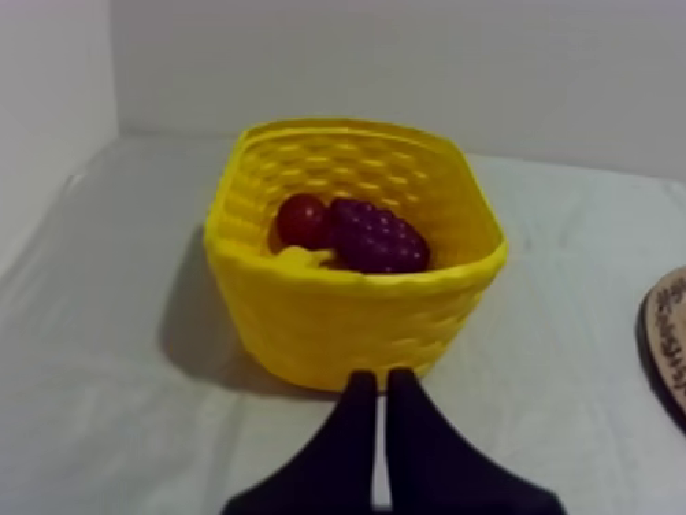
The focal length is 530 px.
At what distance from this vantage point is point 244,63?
0.64 meters

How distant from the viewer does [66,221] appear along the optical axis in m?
0.51

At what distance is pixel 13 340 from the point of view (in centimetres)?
36.1

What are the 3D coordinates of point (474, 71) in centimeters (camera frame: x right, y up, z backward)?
(16.5, 23.6, -62.9)

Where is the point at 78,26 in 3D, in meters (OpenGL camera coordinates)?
(-0.320, 0.276, -0.536)

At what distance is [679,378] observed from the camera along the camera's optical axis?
32.7 cm

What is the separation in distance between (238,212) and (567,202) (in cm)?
37.1

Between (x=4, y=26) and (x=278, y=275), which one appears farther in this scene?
(x=4, y=26)

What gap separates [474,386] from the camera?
347 millimetres

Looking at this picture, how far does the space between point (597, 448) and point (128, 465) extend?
293 mm

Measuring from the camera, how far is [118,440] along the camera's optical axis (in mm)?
296

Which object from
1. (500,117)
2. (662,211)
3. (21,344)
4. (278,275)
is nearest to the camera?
(278,275)

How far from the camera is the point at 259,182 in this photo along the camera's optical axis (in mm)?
450

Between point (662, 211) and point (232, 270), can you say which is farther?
point (662, 211)

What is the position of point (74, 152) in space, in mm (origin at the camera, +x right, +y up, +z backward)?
(-322, 125, -567)

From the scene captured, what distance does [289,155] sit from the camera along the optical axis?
18.70 inches

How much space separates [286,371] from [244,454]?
0.190 feet

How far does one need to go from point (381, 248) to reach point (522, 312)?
0.412 ft

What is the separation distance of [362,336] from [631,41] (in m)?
0.57

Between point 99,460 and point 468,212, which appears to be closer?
point 99,460

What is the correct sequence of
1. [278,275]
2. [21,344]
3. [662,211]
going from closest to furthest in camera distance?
[278,275], [21,344], [662,211]

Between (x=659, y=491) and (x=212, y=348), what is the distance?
1.039 feet

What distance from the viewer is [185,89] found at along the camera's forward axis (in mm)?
664
